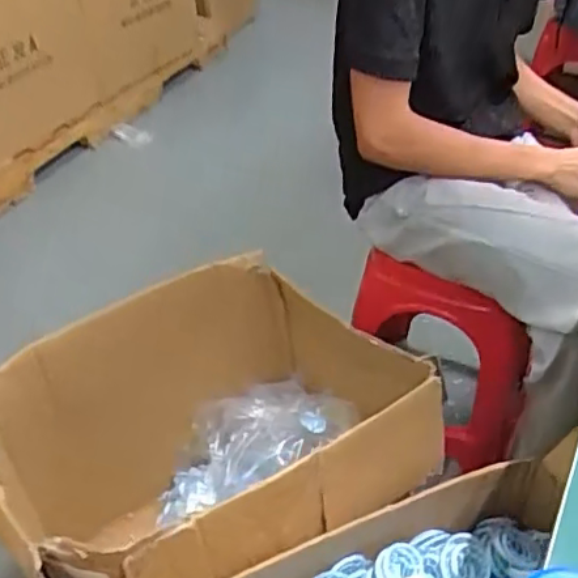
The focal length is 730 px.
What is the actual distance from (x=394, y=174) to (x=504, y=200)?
15.9 centimetres

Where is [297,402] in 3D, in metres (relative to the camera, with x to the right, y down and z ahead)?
(0.019, 0.194, 1.242)

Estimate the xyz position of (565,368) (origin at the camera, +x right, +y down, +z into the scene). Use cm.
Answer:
(35.7, 10.1, 89.9)

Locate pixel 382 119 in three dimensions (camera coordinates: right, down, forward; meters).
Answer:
(0.129, -0.222, 0.991)

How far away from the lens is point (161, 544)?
2.608 ft

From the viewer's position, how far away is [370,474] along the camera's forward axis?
98.8 centimetres

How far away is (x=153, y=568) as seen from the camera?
79.8cm

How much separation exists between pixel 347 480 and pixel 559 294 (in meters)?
0.368

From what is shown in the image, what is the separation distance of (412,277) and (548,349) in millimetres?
284

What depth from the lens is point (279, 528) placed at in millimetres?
860

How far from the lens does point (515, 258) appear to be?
0.890m

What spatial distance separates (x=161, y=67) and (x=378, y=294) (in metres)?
1.705

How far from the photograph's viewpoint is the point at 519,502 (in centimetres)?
89.6

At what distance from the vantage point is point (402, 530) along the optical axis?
0.864 metres

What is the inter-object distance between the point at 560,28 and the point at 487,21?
913 mm

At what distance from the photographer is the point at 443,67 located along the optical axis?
0.925 meters

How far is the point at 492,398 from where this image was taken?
3.931 ft
